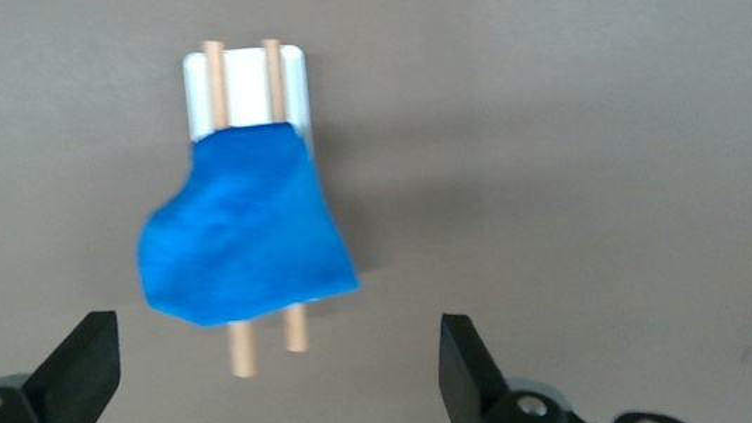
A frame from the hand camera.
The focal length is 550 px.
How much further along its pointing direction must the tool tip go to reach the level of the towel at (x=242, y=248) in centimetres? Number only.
20.5
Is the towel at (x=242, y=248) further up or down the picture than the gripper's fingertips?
up
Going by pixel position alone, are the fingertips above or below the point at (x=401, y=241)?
below
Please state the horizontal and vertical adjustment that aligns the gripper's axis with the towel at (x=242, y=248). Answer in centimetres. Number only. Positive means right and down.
-3.9, 2.9
